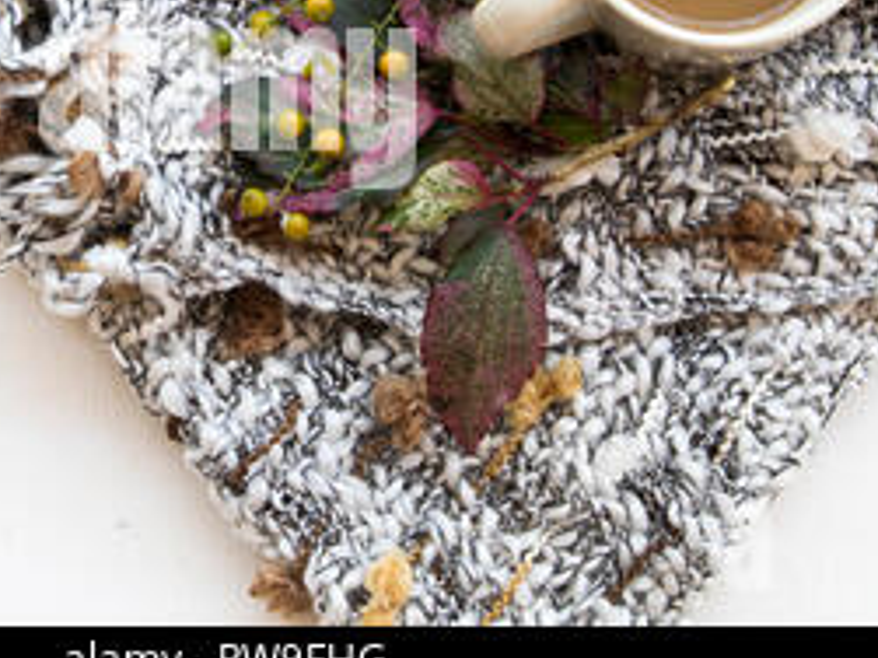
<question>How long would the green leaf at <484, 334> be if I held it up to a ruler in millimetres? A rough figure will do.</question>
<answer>About 60 millimeters.</answer>
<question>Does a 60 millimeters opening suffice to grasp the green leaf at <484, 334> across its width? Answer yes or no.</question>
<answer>Yes.</answer>
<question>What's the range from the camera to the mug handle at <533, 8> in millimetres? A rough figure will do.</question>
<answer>About 644 millimeters.</answer>
